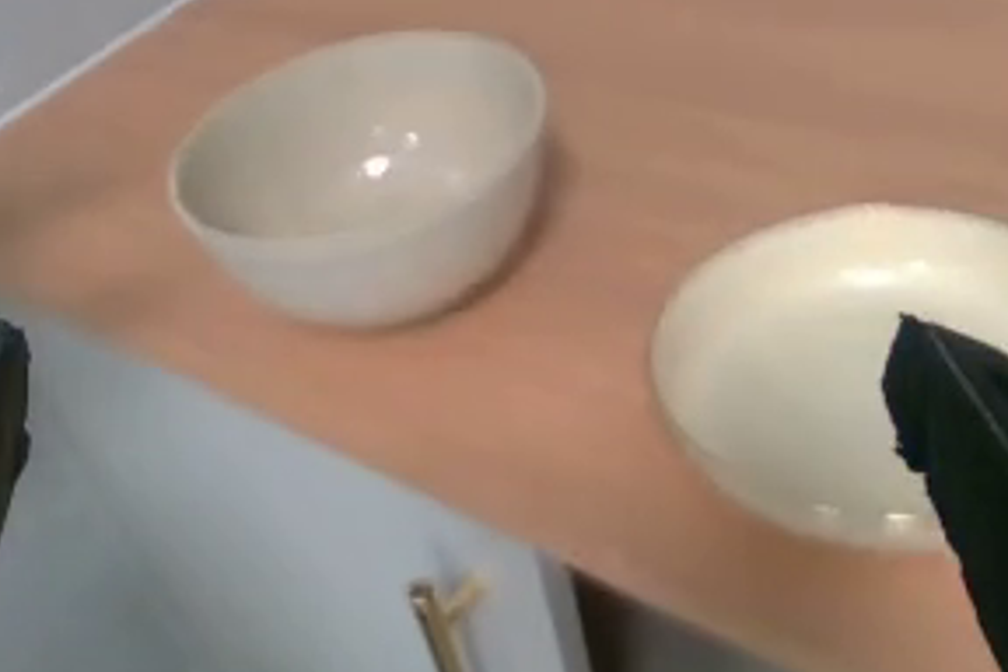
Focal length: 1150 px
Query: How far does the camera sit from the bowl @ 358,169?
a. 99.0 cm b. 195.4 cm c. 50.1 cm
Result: c
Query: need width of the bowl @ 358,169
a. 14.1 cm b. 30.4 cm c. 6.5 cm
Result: a
